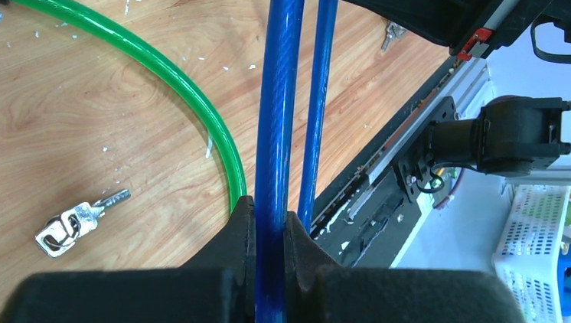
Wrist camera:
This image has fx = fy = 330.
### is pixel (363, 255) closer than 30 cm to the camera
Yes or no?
no

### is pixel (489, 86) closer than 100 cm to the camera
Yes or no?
yes

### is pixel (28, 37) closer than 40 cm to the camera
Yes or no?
yes

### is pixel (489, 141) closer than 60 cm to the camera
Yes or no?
yes

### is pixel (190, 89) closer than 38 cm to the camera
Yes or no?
yes

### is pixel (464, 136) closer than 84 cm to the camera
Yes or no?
yes

